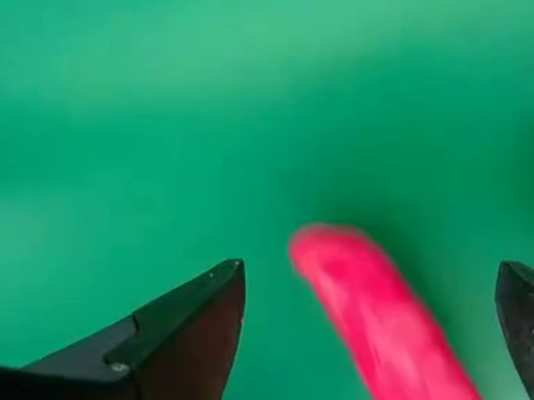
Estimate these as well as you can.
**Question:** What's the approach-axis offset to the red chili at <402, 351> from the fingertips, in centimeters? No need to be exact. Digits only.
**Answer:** 3

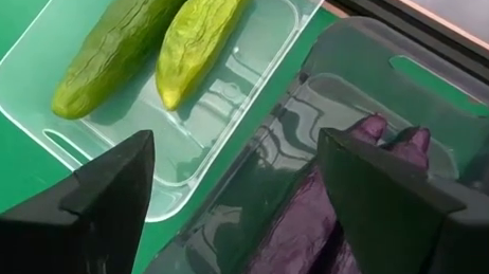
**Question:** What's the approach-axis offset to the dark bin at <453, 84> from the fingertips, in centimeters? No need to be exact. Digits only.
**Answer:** 7

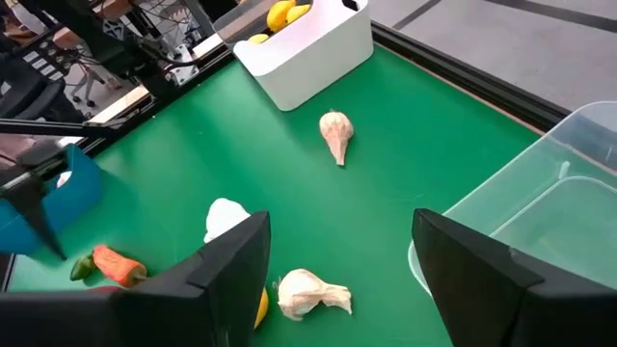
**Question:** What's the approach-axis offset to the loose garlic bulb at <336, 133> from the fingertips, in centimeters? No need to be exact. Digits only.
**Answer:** 29

